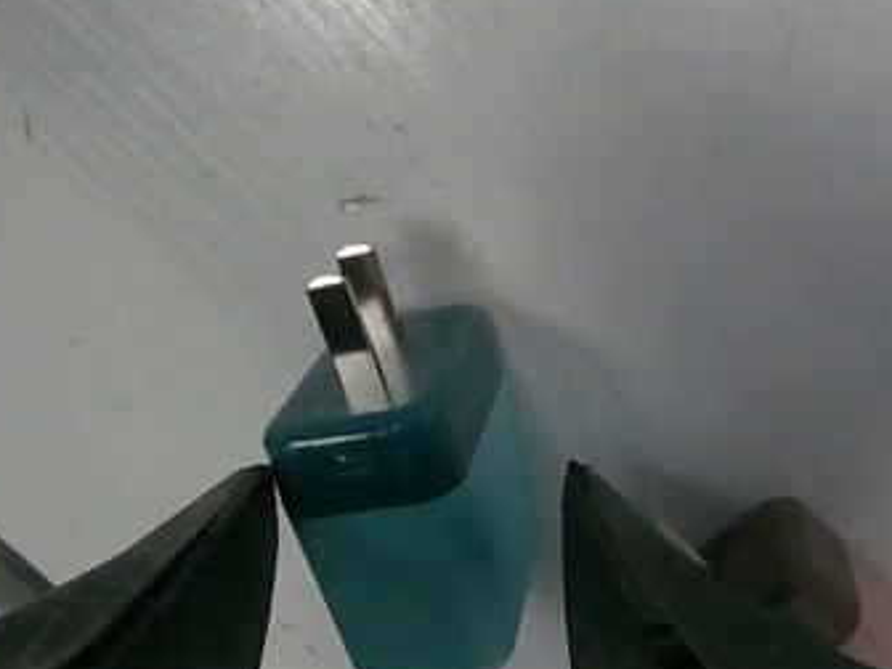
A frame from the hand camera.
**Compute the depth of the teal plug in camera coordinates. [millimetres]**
136 millimeters

